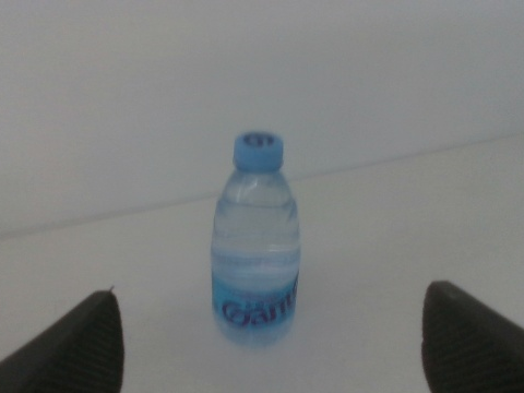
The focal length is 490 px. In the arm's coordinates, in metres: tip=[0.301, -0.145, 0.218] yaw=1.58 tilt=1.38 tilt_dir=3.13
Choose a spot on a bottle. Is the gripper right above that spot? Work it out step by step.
Bottle: pixel (255, 241)
Spot straight below the gripper: below the image
Gap right in the image ~ 0.007 m
Gap up in the image ~ 0.180 m
Image right, in the arm's axes = (cos(yaw), sin(yaw)) = (cos(1.58), sin(1.58)) = (-0.009, 1.000)
Image up, in the arm's axes = (-sin(yaw), cos(yaw)) = (-1.000, -0.009)
Move = gap right * image right + gap up * image up = 0.007 * (-0.009, 1.000) + 0.180 * (-1.000, -0.009) = (-0.180, 0.005) m
New position = tip + move = (0.301, -0.145) + (-0.180, 0.005) = (0.121, -0.140) m
Length of the move = sqrt((-0.180)**2 + 0.005**2) = 0.180 m
Lined up (within 0.02 m)? 0.180 >= 0.02, so no
